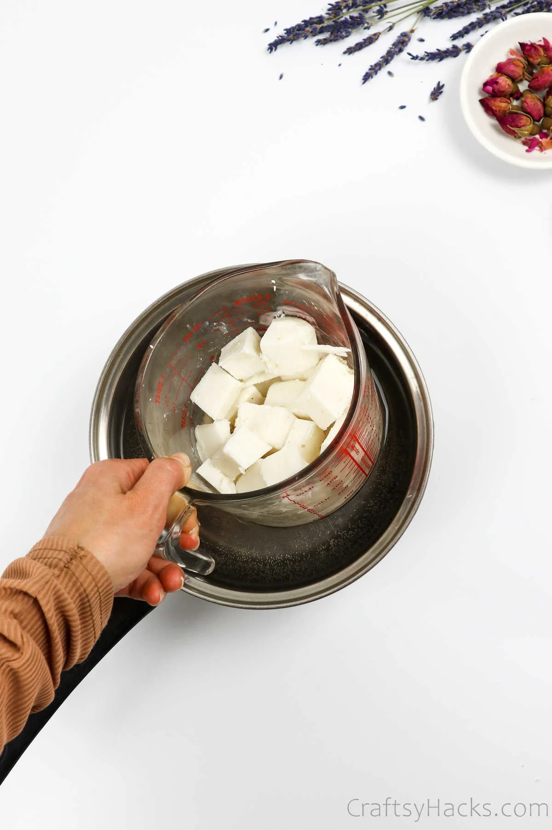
**Question:** How long does the white soap base cube at (327, 391) measure from end to end, in centimetres? Tell me briefly.
**Answer:** Roughly 3.6 centimeters.

**Question:** For a 20 centimeters opening, is the glass measuring cup at (196, 357) narrow enough?
**Answer:** Yes.

**Question:** narrower than 7 centimeters, the pile of soap cubes at (269, 406)?
**Answer:** No.

**Question:** Which is at a greater distance from the camera, the lavender sprig at (443, 52) or the pile of soap cubes at (269, 406)? Answer in a sentence.
**Answer:** The lavender sprig is deeper.

**Question:** What is the distance between the camera and the glass measuring cup at (196, 357), in centimetres? Tell me briefly.
**Answer:** 57.4 centimeters, roughly.

**Question:** Distance of the white soap base cube at (327, 391) relative to the glass measuring cup at (196, 357), in centimetres? Tell me briefly.
**Answer:** Best guess: 8.4 centimeters.

**Question:** how wide is the white soap base cube at (327, 391), more than 1 centimeter?
**Answer:** Yes.

